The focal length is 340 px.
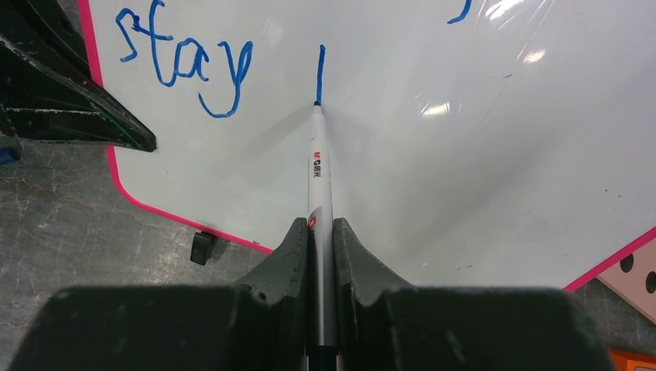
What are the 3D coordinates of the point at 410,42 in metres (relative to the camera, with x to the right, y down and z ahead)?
(0.039, -0.068, 0.156)

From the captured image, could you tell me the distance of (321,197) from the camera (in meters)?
0.14

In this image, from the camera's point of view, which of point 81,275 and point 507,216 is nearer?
point 507,216

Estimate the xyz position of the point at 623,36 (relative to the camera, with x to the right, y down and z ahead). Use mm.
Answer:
(124, -63, 139)

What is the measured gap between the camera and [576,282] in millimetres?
228

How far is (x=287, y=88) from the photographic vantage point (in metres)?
0.18

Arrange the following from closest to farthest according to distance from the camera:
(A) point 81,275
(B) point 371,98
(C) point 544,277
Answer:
(B) point 371,98, (C) point 544,277, (A) point 81,275

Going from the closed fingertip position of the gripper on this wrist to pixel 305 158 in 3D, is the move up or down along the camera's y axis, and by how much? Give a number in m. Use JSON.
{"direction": "up", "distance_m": 0.035}

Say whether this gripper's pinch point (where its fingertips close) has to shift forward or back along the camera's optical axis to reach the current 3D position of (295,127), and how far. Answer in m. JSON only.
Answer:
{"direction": "forward", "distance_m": 0.049}

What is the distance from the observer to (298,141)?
0.668ft

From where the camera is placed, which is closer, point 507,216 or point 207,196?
point 507,216

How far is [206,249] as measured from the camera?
26.8 cm

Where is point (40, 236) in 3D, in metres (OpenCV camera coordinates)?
(-0.242, 0.042, 0.280)

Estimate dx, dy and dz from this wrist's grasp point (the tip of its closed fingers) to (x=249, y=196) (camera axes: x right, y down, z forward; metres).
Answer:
(-0.055, -0.010, 0.093)

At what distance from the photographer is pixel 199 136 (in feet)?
0.71

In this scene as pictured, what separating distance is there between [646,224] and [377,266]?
0.644 feet

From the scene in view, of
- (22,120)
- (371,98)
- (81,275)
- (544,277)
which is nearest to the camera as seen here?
(371,98)

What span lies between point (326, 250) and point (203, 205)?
17.1 cm

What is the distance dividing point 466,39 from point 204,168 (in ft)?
0.59

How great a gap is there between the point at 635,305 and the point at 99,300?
0.40m

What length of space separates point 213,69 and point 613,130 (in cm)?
20.8

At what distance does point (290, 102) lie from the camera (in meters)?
0.19

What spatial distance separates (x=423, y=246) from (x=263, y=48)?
6.52 inches

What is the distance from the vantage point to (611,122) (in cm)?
15.9

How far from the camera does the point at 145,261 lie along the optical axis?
0.29 meters

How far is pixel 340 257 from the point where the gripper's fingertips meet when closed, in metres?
0.05
